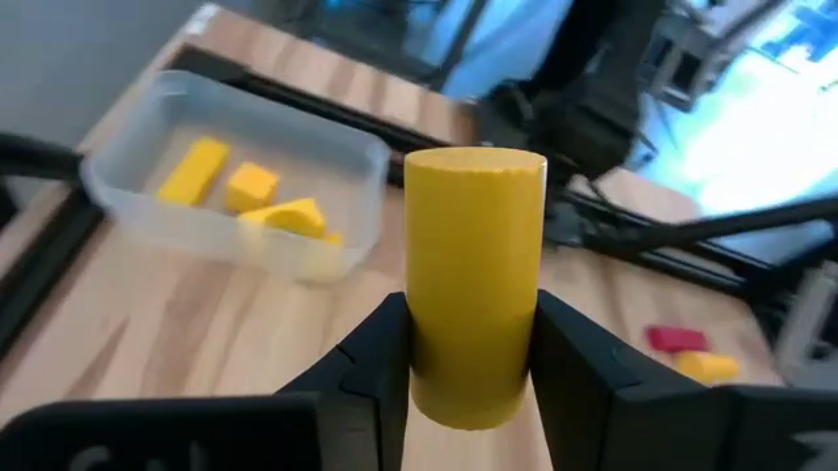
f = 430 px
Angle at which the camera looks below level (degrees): 49
